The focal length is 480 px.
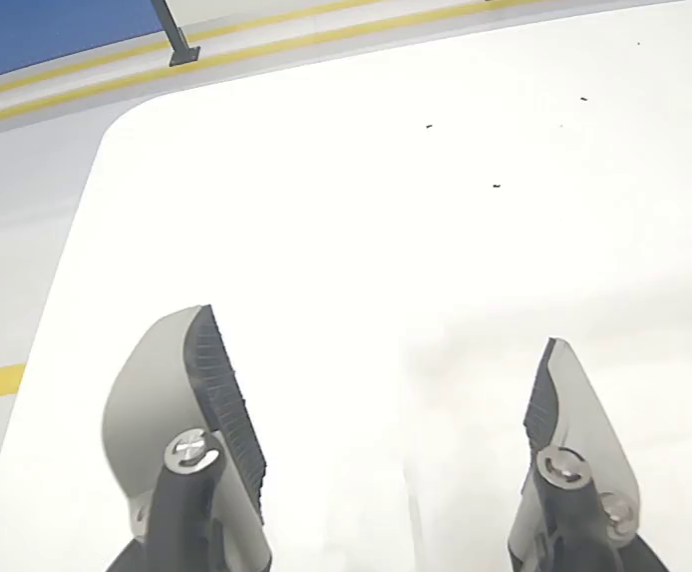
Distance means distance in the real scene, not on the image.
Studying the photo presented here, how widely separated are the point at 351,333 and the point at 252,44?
93.86 inches

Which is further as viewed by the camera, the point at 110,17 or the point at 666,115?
the point at 110,17

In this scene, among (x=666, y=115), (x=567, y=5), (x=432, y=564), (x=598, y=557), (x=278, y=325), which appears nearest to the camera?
(x=598, y=557)

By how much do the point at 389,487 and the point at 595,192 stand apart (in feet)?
0.658

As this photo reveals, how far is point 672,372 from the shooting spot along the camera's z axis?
0.590ft

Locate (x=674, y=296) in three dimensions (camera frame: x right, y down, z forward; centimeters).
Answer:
(15.3, 0.4, 20.9)

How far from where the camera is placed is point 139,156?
369 mm

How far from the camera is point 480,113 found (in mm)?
330

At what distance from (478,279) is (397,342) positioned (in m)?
0.055

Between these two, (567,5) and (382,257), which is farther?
(567,5)

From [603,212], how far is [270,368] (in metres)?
0.194

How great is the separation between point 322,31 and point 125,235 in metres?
2.228

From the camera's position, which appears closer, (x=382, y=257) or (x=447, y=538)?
(x=447, y=538)

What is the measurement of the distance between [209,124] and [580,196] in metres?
0.272

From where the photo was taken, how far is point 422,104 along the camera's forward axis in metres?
0.348

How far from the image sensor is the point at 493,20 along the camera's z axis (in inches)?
81.85

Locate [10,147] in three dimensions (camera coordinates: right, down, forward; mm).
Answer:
(-1468, -604, 2205)

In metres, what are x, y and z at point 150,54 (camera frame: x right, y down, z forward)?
(-0.931, -1.096, 2.424)

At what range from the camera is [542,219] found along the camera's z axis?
0.841 ft

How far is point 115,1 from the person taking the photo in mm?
2233

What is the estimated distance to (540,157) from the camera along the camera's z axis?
0.290m

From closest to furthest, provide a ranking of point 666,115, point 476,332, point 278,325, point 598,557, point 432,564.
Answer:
point 598,557
point 432,564
point 476,332
point 278,325
point 666,115

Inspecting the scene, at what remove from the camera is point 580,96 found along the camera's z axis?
0.324 meters
